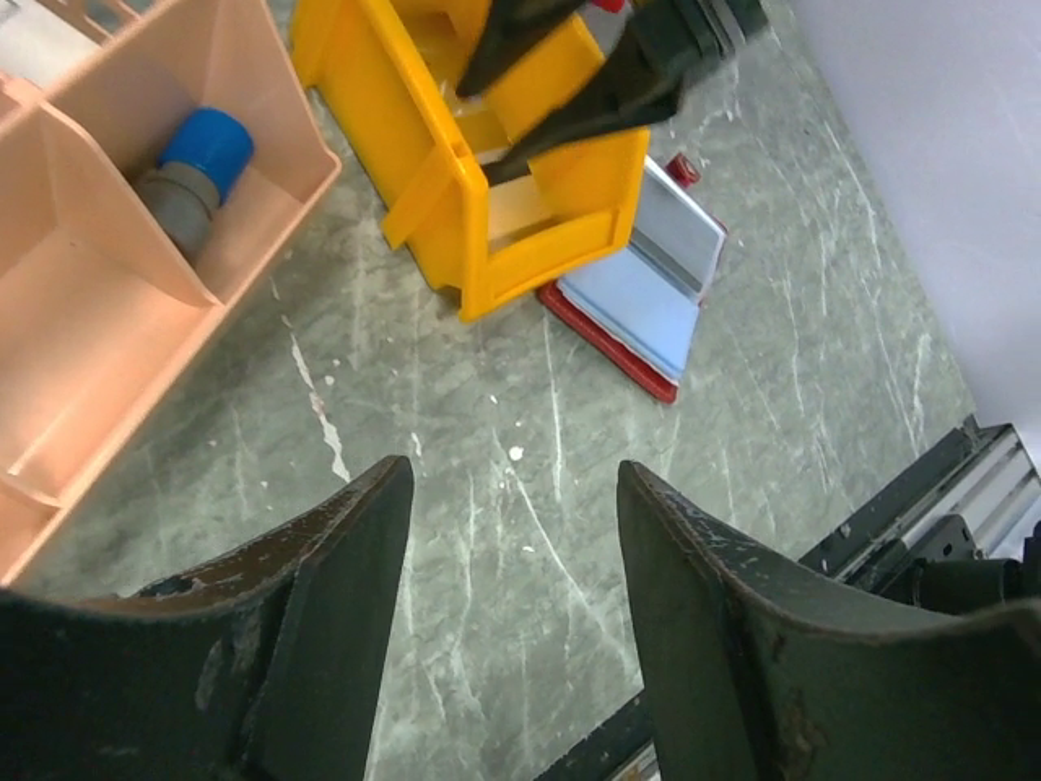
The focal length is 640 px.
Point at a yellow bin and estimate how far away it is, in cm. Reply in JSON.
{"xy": [384, 61], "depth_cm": 26.3}
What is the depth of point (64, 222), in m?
0.21
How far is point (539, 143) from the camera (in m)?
0.26
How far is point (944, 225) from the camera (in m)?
0.62
